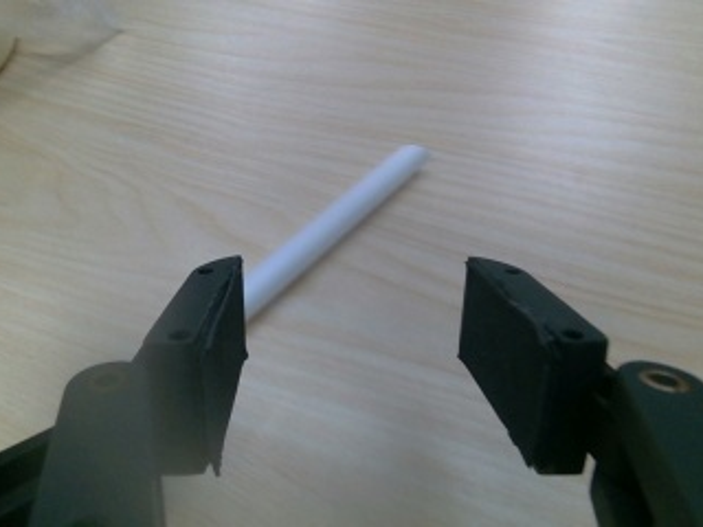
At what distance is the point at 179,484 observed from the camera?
12.9 cm

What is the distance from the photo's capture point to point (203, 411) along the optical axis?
0.234ft

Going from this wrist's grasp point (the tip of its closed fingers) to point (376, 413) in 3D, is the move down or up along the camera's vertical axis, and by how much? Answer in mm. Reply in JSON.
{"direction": "down", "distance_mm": 38}

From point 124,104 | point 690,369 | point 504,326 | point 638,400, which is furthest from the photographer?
point 124,104

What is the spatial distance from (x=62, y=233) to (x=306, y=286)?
0.097 metres

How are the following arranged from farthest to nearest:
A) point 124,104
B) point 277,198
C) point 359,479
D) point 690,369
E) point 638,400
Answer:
point 124,104, point 277,198, point 690,369, point 359,479, point 638,400

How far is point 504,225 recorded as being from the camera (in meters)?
0.184

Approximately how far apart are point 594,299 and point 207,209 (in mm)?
143

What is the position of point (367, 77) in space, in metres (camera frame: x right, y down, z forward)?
(0.008, -0.090, 0.231)

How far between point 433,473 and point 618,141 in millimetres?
162

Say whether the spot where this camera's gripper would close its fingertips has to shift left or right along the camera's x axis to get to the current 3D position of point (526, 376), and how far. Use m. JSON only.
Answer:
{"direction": "right", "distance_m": 0.028}

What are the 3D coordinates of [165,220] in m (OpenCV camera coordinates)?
(-0.072, -0.017, 0.180)

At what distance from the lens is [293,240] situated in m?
0.169

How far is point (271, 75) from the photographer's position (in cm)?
23.1

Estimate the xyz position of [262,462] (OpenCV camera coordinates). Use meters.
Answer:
(-0.025, 0.056, 0.133)

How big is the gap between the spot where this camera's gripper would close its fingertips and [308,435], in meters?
0.052

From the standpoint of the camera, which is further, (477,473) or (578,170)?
(578,170)

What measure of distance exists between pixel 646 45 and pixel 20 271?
0.305 meters

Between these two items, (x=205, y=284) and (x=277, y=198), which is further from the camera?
(x=277, y=198)

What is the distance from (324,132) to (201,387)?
159mm

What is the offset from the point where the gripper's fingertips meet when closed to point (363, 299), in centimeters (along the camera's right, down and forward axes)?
(0.4, 0.6, 5.1)

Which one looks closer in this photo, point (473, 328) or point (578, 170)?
point (473, 328)

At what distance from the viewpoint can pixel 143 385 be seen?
6.4 cm

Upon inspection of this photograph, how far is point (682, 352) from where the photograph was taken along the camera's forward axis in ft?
0.517

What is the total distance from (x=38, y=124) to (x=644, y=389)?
245 mm

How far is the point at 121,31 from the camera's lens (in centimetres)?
25.0

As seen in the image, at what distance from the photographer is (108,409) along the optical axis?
59mm
